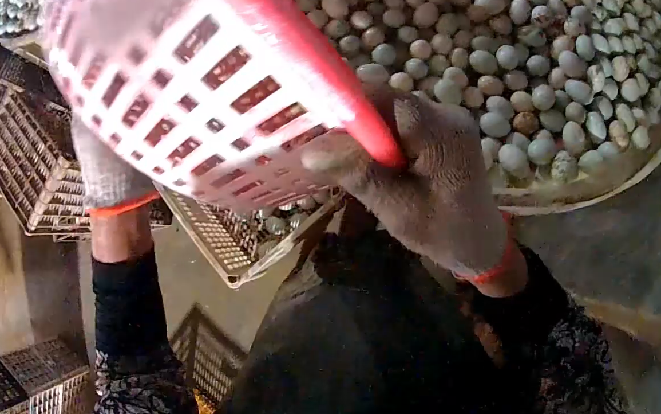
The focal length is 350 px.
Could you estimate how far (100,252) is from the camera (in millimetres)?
240

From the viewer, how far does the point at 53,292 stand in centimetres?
132.4

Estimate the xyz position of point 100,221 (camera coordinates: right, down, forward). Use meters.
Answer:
(-0.182, 0.009, 0.234)

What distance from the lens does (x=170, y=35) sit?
0.371ft

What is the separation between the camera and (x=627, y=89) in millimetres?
447

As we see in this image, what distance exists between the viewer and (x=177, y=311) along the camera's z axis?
1.34 meters

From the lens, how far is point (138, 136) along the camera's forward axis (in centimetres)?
15.1

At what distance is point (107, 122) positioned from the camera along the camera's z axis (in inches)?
5.71

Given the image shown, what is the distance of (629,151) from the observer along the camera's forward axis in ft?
1.44

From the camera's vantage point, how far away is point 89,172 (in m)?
0.21
